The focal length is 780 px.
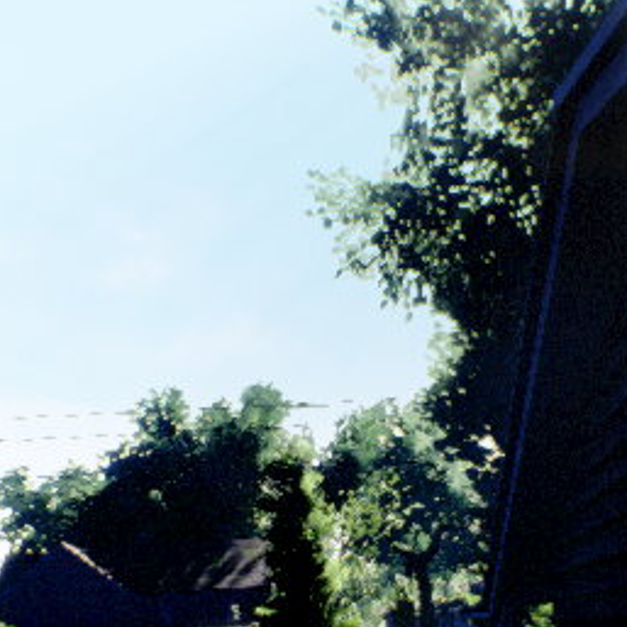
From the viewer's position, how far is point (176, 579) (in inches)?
2249

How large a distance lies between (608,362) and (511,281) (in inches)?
635

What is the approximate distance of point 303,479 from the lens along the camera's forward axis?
49321 mm

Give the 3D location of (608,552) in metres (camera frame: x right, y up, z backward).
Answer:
(2.17, -1.75, -5.42)

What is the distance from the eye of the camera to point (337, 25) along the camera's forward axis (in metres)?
24.3

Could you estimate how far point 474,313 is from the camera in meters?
22.0

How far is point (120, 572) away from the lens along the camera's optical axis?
191 ft

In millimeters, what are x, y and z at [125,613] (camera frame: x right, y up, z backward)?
(-14005, -22331, -54976)

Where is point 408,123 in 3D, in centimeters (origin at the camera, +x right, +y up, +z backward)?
(287, 530, -2498)

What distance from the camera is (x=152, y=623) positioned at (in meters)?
54.8

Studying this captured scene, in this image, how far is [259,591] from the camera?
56.1 metres

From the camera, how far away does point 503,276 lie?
67.6 feet

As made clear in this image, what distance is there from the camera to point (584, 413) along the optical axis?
18.9 feet
